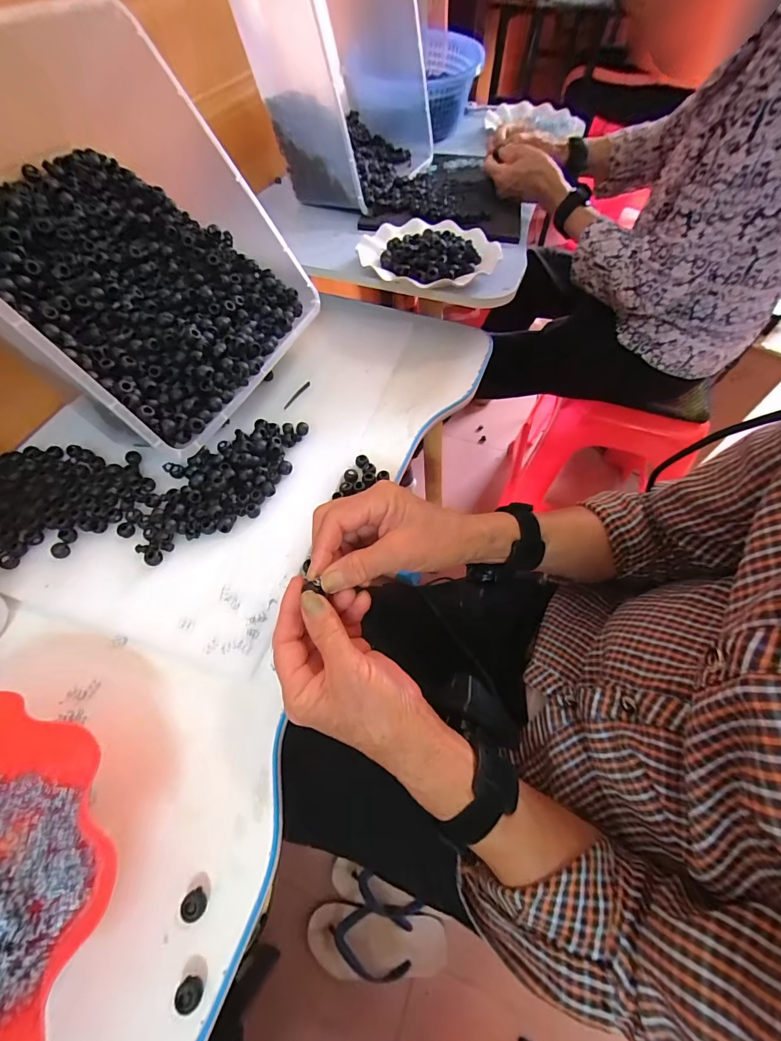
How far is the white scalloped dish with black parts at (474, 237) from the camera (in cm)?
54.9
